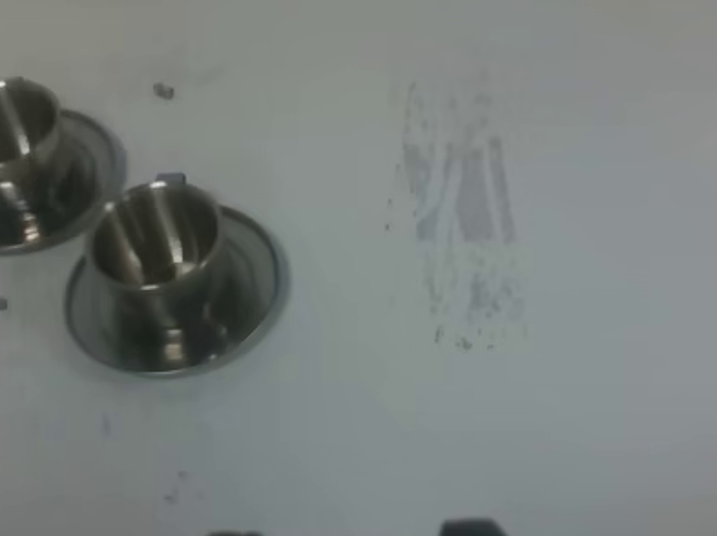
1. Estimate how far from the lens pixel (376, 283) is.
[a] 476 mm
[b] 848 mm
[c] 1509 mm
a
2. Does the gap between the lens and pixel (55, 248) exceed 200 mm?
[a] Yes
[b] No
a
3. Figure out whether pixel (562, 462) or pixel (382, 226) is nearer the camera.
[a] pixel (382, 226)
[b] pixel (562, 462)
b
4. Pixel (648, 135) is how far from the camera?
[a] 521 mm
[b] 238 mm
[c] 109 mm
a
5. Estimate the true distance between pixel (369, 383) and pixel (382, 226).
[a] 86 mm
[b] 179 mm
a
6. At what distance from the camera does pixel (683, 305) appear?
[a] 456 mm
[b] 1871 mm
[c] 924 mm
a
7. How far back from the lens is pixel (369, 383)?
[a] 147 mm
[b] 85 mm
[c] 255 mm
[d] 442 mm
d
